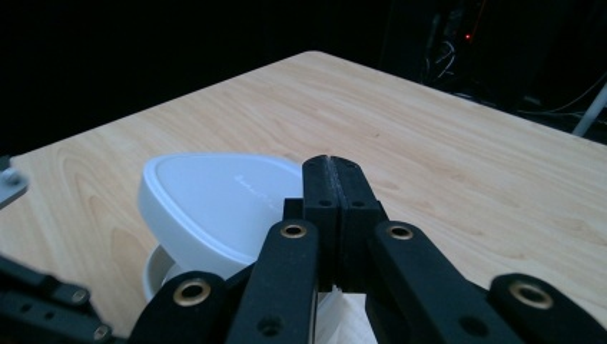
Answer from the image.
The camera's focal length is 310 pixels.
quick check: the point at x=100, y=245 or the point at x=341, y=68 closer to cam?

The point at x=100, y=245, I think.

What's the camera's distance to the point at x=408, y=238? Give it in cm.

Estimated at 7.0 cm.

I'm checking: the point at x=239, y=280 further than 14 cm from the camera?

nope

Find the depth of the point at x=105, y=217. Give it in cm.

About 28.9 cm.

From the camera, how far is the point at x=241, y=121? Give it in cm.

Roughly 41.7 cm.

How far away does the point at x=341, y=115 sit from the point where this was shot? Give it in cm.

It's roughly 42.5 cm from the lens.

